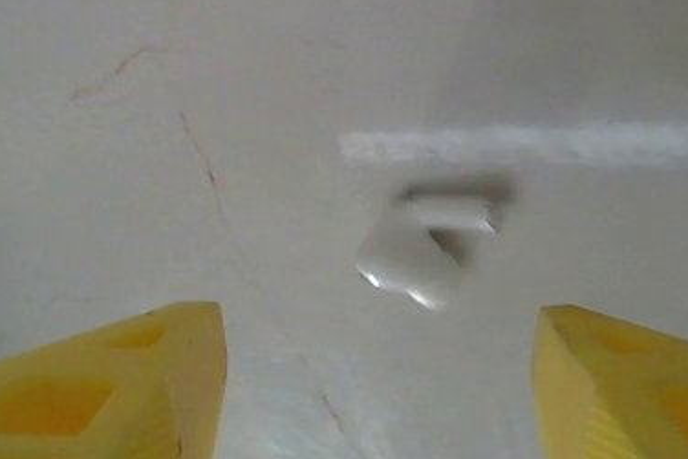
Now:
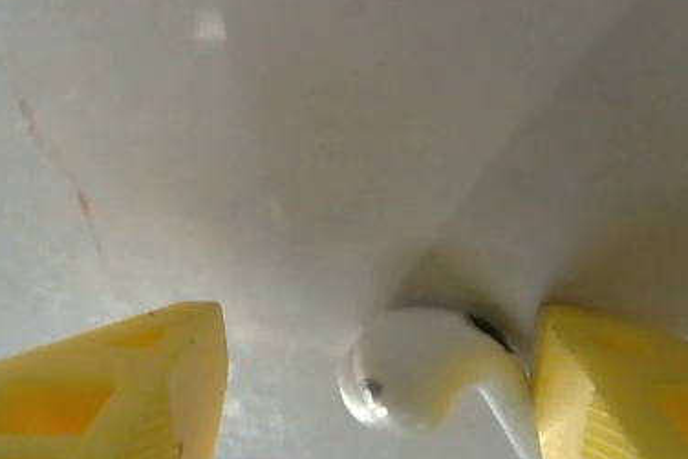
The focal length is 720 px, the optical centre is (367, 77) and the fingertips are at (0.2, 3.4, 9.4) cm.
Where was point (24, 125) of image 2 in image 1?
[181, 126]
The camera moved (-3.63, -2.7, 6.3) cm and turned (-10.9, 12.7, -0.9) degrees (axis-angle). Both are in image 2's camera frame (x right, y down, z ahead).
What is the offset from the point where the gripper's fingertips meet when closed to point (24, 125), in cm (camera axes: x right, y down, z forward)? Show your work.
Same point in image 1: (181, 126)
Lens distortion: small
Corrected for the turn = (181, 126) rotated by (10.9, -12.7, 0.9) degrees = (-5, -18)
Disparity in y = -18 - 125 = -143 px
Pixels from centre = -18 - 77 = -95 px
Depth = (focal length * move down - pixels from centre * move ahead) / disparity = (720 * (-2.7) - (-95) * 6.3) / (-143) = (-1944 - (-598.5)) / (-143) = -1345.5 / (-143) = 9.4 cm
Right of the camera = (x - centre x) * depth / focal length = (24 - 367) * 9.4 / 720 = -4.5 cm
Down from the camera = (y - centre y) * depth / focal length = (125 - 77) * 9.4 / 720 = 0.6 cm
From the fingertips = (right, down, depth) - fingertips = (-4.5, 0.6, 9.4) - (0.2, 3.4, 9.4) = (-4.7, -2.8, 0.0) cm
Would closing now pinch that exact spot? no
